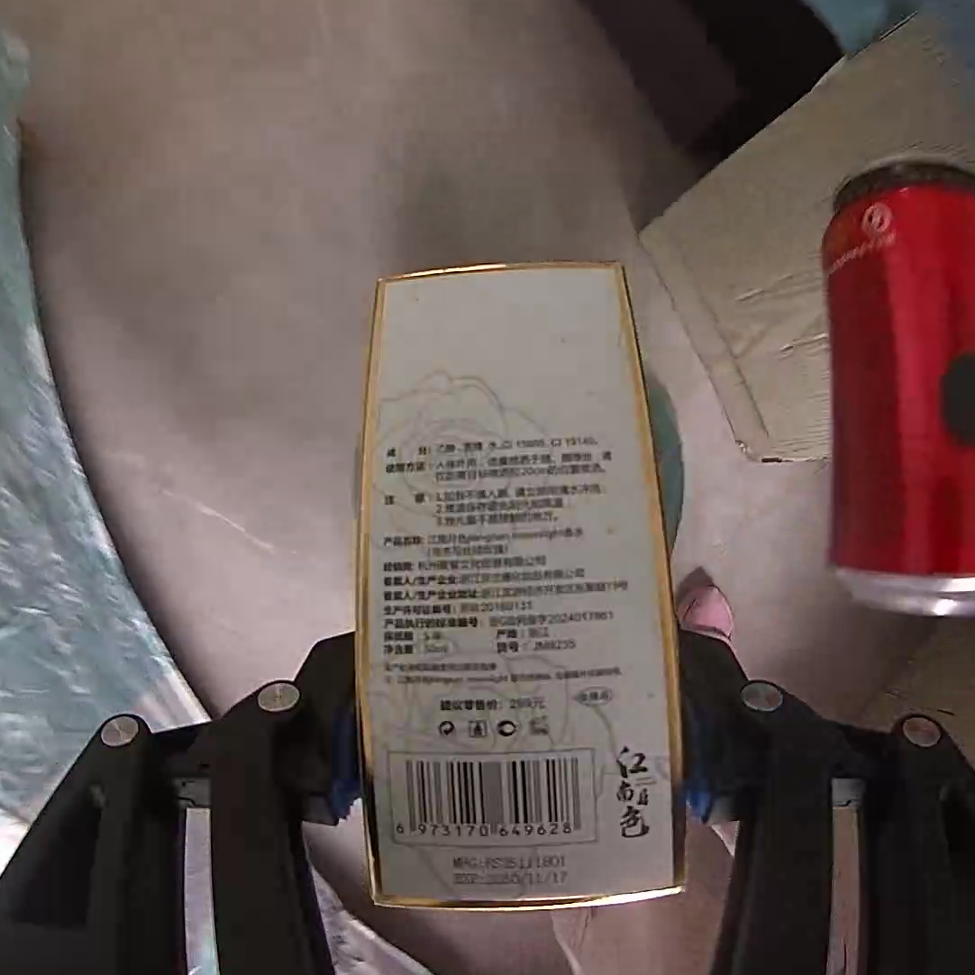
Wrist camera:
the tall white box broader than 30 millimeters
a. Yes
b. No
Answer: a
